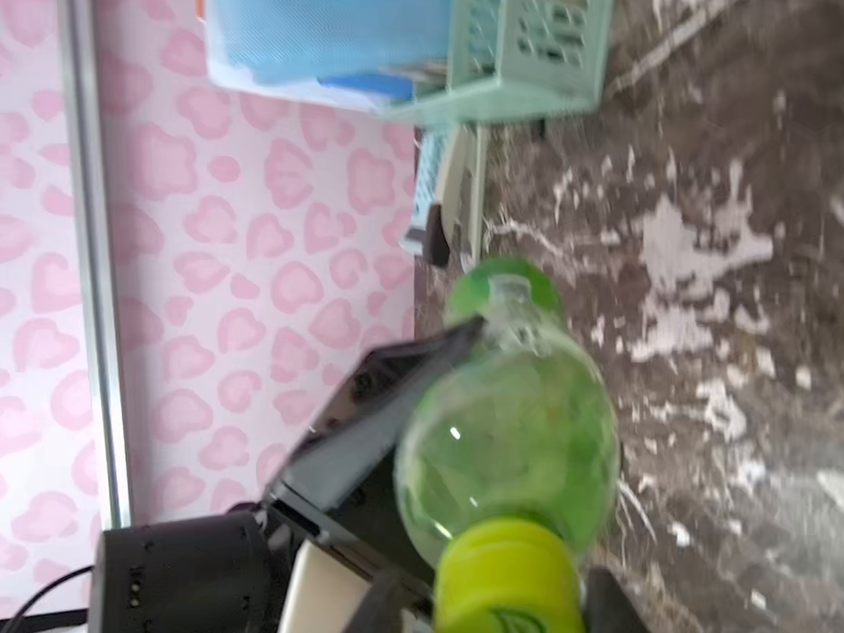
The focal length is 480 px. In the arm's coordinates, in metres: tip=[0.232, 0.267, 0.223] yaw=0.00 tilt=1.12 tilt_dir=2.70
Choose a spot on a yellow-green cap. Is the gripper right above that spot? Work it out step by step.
Yellow-green cap: at (506, 619)
Where the gripper would land: (492, 598)
Gap right in the image: about 0.010 m
Gap up in the image: about 0.003 m
Image right, in the arm's axes = (cos(yaw), sin(yaw)) = (cos(0.00), sin(0.00)) = (1.000, 0.000)
Image up, in the arm's axes = (-sin(yaw), cos(yaw)) = (0.000, 1.000)
Move = gap right * image right + gap up * image up = 0.010 * (1.000, 0.000) + 0.003 * (0.000, 1.000) = (0.010, 0.003) m
Goal = tip + move = (0.232, 0.267) + (0.010, 0.003) = (0.242, 0.270) m
Distance to move = sqrt(0.010^2 + 0.003^2) = 0.010 m
Lined up (within 0.02 m)? 0.010 < 0.02, so yes
